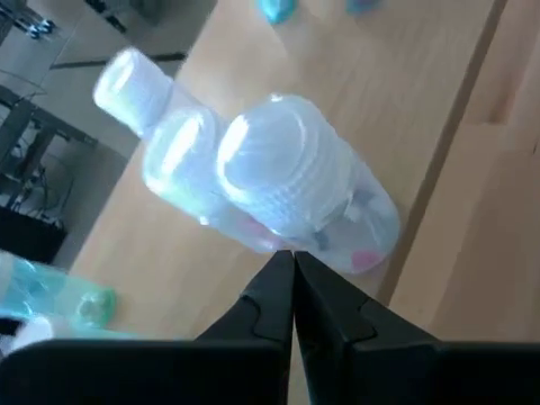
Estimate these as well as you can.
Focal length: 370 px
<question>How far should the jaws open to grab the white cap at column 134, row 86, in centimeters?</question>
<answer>About 3.5 centimeters</answer>
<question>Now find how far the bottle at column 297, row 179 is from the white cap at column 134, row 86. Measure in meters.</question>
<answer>About 0.106 meters</answer>
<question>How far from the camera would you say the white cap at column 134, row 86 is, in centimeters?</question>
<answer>About 16.5 centimeters</answer>
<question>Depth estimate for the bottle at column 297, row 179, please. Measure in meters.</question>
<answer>About 0.099 meters</answer>
